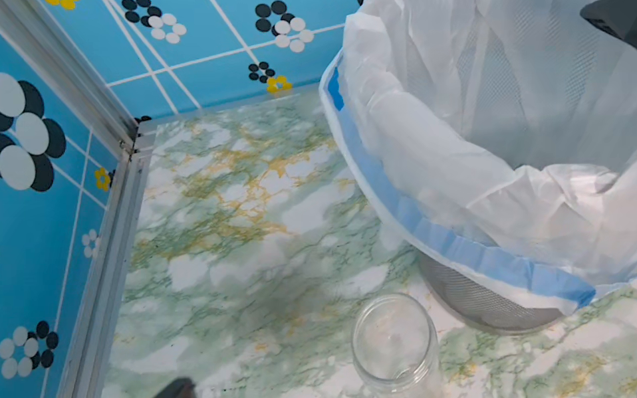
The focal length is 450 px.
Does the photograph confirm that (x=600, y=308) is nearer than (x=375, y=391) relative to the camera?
No

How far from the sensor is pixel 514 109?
43.5 centimetres

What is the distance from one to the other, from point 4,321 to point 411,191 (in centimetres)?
45.4

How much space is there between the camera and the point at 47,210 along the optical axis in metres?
0.583

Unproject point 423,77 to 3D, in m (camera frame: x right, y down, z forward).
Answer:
(0.093, -0.100, 0.371)

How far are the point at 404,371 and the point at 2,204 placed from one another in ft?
1.504

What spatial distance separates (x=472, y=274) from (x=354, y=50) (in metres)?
0.156

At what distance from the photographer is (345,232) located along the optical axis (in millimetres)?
530

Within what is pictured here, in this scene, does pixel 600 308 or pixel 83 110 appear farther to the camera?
pixel 83 110

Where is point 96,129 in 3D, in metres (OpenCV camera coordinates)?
(-0.292, -0.094, 0.675)

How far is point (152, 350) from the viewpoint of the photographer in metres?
0.520

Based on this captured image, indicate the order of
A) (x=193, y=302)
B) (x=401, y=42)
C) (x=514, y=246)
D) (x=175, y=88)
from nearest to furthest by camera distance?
(x=514, y=246), (x=401, y=42), (x=193, y=302), (x=175, y=88)

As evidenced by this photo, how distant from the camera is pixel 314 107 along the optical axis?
64.5cm

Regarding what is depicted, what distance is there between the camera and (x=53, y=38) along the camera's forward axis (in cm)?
59.9

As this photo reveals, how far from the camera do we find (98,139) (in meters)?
0.678

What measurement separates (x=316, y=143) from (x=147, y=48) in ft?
0.850

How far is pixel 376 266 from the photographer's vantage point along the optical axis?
498 millimetres

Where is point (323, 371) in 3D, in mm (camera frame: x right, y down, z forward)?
(11, 154, 458)

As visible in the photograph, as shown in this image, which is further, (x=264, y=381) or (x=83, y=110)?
(x=83, y=110)

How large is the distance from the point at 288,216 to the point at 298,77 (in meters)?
0.237

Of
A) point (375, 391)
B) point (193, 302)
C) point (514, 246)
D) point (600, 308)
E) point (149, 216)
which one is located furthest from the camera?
point (149, 216)

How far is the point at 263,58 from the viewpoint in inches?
26.18

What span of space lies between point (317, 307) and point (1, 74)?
41.6 centimetres
